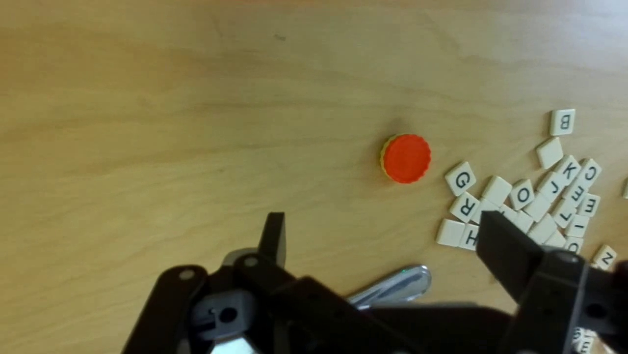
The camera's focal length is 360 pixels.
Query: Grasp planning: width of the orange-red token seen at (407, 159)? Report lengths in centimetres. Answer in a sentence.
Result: It's about 3.4 cm across.
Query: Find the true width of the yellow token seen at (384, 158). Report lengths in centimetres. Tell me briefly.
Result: Just about 3.4 cm.
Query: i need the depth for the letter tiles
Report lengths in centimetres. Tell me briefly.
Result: Approximately 27.5 cm.
